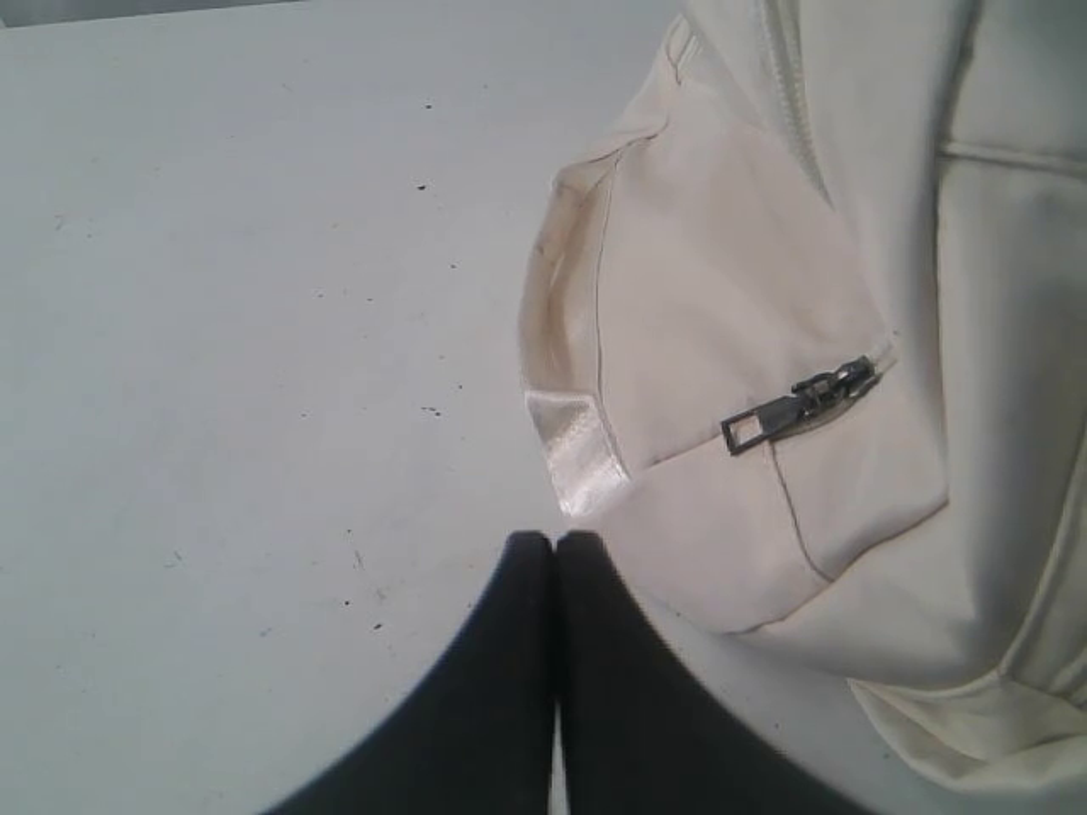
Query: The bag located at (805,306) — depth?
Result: About 21.5 cm.
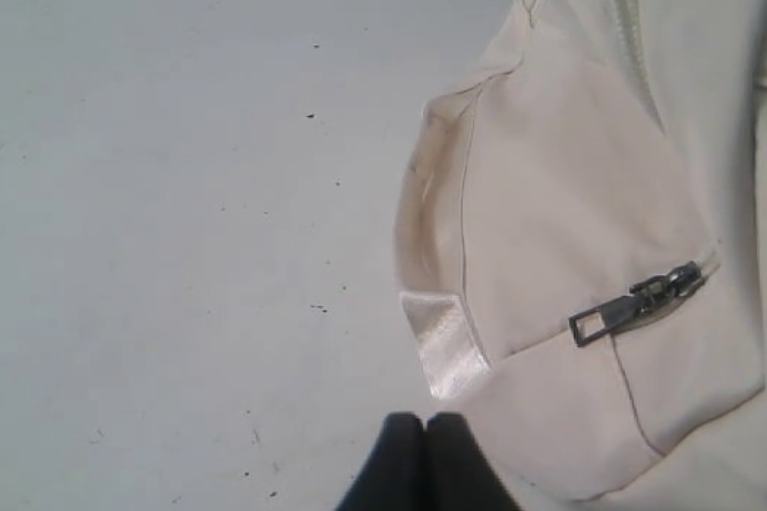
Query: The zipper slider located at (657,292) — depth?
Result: About 19.6 cm.
